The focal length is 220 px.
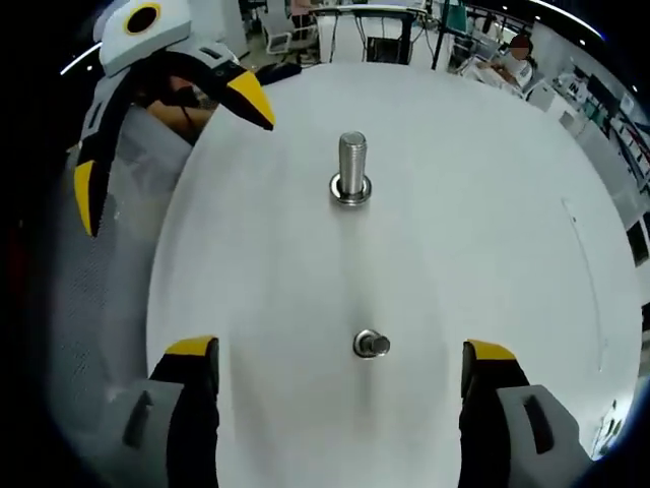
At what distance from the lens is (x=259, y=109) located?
11.1 cm

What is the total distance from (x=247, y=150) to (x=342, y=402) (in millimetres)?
278

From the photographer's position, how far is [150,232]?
19.0cm

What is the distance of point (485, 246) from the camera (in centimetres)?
16.4

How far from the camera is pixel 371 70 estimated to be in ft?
1.13

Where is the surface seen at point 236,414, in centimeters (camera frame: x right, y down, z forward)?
(-7.4, 12.7, 11.7)

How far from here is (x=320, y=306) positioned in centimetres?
15.3

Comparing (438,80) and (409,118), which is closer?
(409,118)

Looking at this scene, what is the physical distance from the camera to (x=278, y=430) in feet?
0.37

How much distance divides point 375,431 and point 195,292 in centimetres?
18.4

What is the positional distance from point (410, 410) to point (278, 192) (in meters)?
0.22

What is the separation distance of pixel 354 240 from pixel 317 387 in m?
0.12

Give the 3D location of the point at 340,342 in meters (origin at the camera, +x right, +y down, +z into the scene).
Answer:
(0.006, 0.065, 0.141)

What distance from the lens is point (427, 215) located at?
7.11 inches

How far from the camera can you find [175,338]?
0.14 meters

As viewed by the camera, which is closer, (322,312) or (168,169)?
(322,312)

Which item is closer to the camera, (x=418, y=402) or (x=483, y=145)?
(x=418, y=402)

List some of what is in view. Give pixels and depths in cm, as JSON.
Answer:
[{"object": "large silver threaded bolt", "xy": [352, 168], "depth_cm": 15.1}, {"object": "small silver bolt", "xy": [373, 345], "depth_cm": 8.7}]
